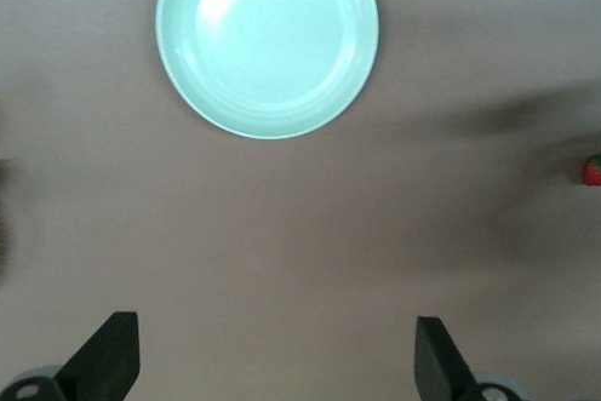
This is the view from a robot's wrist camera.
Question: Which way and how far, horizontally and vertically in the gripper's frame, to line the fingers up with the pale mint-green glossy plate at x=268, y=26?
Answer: Left by 2.8 cm; up by 16.8 cm

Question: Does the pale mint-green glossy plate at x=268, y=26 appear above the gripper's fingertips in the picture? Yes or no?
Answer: Yes

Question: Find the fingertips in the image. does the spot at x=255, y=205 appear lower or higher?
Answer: Higher

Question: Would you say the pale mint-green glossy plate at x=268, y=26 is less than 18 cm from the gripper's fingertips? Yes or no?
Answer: No

